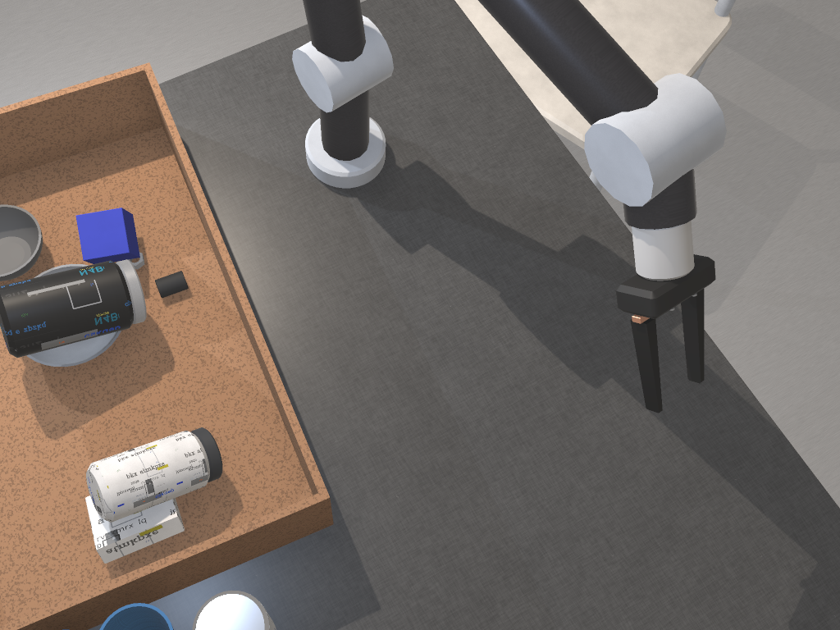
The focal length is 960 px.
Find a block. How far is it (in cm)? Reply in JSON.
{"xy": [107, 236], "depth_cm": 114.7}
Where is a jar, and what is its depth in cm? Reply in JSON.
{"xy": [70, 307], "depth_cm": 105.4}
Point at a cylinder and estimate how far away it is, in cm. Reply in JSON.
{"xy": [171, 284], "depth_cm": 117.6}
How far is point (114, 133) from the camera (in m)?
1.271
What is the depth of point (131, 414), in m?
1.126
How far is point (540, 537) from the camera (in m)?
1.092
